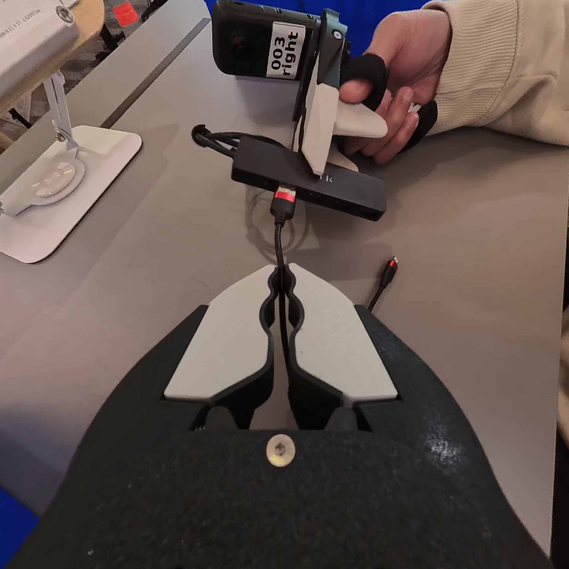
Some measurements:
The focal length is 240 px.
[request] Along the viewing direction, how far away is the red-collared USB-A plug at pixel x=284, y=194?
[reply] 151 millimeters.
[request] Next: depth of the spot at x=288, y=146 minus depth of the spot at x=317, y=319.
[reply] 205 millimeters.
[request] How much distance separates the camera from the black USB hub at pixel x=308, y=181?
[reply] 158 millimeters.
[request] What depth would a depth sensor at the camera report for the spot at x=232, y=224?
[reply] 260 millimeters.
